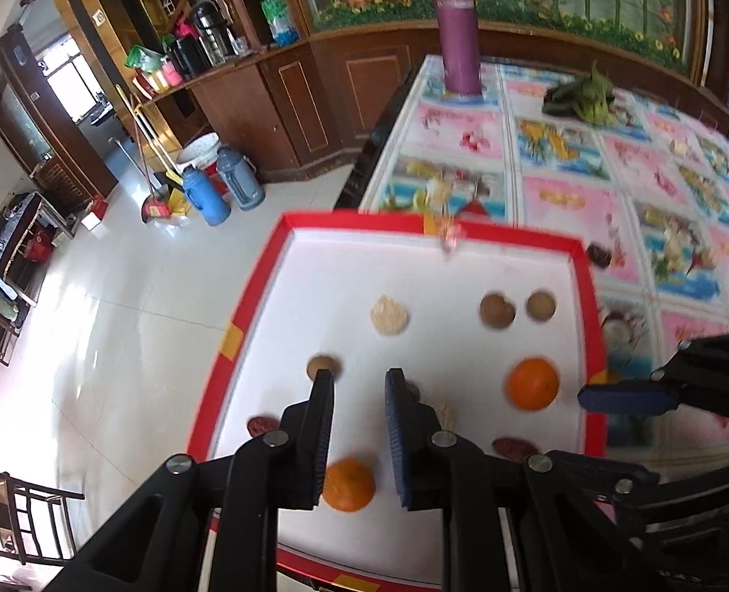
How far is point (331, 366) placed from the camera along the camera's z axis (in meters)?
0.205

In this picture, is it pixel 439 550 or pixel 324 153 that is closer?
pixel 439 550

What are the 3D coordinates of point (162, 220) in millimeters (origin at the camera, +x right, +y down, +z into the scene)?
(-1347, -511, 1768)

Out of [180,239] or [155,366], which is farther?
[180,239]

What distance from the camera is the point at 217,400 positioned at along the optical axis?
8.19 inches

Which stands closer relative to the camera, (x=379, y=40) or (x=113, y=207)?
(x=379, y=40)

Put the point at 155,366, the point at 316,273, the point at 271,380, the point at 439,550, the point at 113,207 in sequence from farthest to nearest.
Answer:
1. the point at 113,207
2. the point at 155,366
3. the point at 316,273
4. the point at 271,380
5. the point at 439,550

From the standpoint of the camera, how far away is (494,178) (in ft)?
1.025

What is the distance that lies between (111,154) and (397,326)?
468.4 cm

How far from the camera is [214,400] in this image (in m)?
0.206

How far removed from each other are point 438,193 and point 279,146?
4.500 feet

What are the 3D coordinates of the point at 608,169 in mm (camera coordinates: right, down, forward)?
(314, -163, 294)

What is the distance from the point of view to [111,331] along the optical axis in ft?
4.416

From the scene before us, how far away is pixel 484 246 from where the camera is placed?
0.251 meters

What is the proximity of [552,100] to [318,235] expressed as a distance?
16.05 inches

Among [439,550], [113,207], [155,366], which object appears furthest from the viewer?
[113,207]

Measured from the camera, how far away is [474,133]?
1.197ft

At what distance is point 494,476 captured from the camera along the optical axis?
0.068 metres

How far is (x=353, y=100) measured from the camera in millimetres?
1280

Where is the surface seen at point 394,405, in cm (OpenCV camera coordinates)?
(1.0, 3.5, 9.6)

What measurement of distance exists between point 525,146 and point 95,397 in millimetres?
1929

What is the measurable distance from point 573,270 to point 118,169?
163.63 inches

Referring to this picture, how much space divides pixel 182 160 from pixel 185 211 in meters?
0.344
